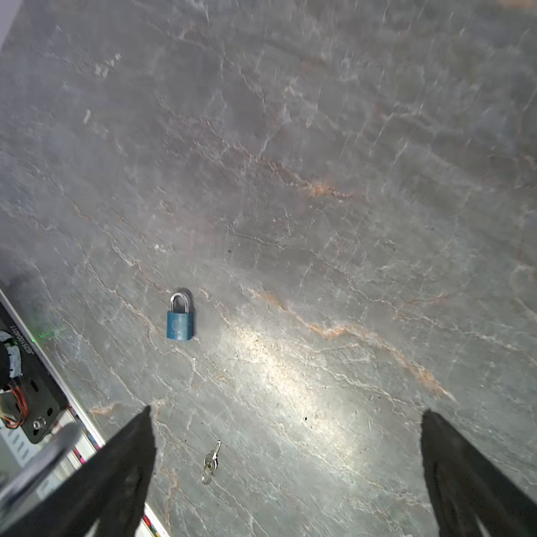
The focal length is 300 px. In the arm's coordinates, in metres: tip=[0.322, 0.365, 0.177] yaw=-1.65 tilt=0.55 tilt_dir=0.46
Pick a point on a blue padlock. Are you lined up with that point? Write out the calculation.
Blue padlock: pixel (181, 321)
Spot straight below the gripper: (342, 321)
Error right in the image: about -0.152 m
Error up in the image: about -0.006 m
Image right, in the arm's axes = (cos(yaw), sin(yaw)) = (cos(-1.65), sin(-1.65)) = (-0.079, -0.997)
Image up, in the arm's axes = (-sin(yaw), cos(yaw)) = (0.997, -0.079)
Move = error right * image right + error up * image up = -0.152 * (-0.079, -0.997) + (-0.006) * (0.997, -0.079) = (0.006, 0.152) m
Target = tip + move = (0.322, 0.365) + (0.006, 0.152) = (0.328, 0.517) m
Distance to move = sqrt(0.006^2 + 0.152^2) = 0.152 m
Lined up (within 0.02 m)? 0.152 >= 0.02, so no
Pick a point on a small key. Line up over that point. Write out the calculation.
Small key: pixel (211, 461)
Spot straight below the gripper: (342, 321)
Error right in the image: about -0.128 m
Error up in the image: about -0.136 m
Image right, in the arm's axes = (cos(yaw), sin(yaw)) = (cos(-1.65), sin(-1.65)) = (-0.079, -0.997)
Image up, in the arm's axes = (-sin(yaw), cos(yaw)) = (0.997, -0.079)
Move = error right * image right + error up * image up = -0.128 * (-0.079, -0.997) + (-0.136) * (0.997, -0.079) = (-0.125, 0.138) m
Target = tip + move = (0.322, 0.365) + (-0.125, 0.138) = (0.197, 0.503) m
Distance to move = sqrt((-0.125)^2 + 0.138^2) = 0.186 m
Lined up before moving (within 0.02 m)? 0.186 >= 0.02, so no
